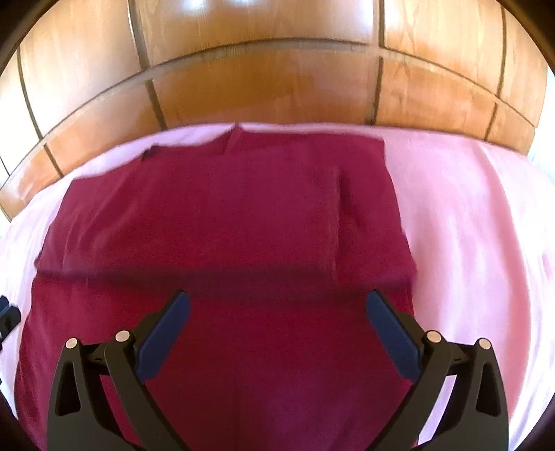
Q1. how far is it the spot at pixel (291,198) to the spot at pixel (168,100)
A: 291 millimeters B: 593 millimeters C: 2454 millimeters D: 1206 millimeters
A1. A

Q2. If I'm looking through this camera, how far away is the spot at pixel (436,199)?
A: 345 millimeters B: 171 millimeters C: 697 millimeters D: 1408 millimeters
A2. B

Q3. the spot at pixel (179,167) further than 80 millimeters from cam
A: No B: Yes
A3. B

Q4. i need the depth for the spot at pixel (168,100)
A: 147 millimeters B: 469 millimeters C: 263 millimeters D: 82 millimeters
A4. C

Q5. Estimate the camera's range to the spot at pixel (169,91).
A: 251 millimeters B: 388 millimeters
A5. A

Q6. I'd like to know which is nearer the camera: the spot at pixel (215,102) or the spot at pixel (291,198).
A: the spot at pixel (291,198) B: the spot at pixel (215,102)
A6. A

